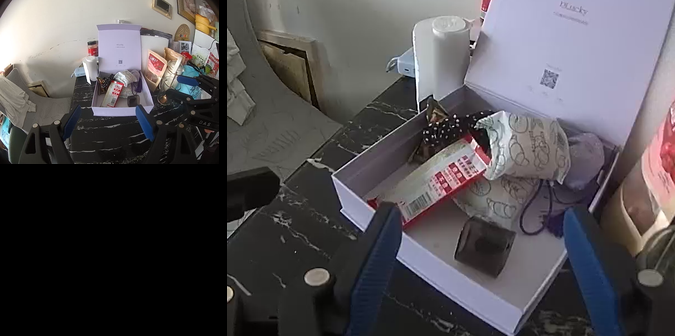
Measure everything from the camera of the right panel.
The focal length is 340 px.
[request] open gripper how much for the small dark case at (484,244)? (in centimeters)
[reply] Roughly 4.9cm.
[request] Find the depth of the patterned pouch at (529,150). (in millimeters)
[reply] Depth: 330mm.
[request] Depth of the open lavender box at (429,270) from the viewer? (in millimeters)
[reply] 284mm, roughly.
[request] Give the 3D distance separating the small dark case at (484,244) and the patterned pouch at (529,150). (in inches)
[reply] Close to 3.9in.
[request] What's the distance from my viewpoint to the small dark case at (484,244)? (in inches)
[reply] Close to 11.8in.
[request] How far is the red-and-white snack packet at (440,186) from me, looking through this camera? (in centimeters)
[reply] Around 34.2cm.
